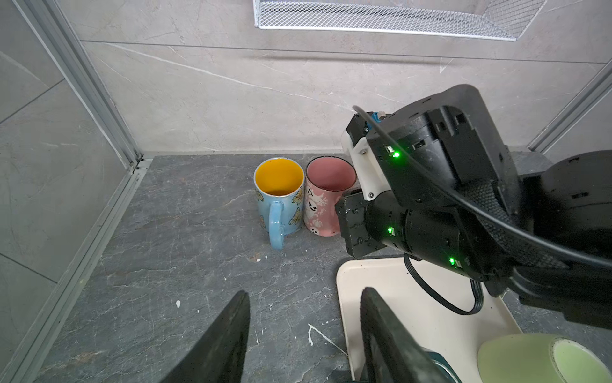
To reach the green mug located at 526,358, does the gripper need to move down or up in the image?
Down.

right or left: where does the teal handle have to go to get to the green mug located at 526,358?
Right.

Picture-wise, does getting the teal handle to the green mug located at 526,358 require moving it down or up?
Down.

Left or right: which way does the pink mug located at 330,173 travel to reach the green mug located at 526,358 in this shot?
Right.

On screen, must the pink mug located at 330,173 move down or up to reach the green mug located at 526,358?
Down.

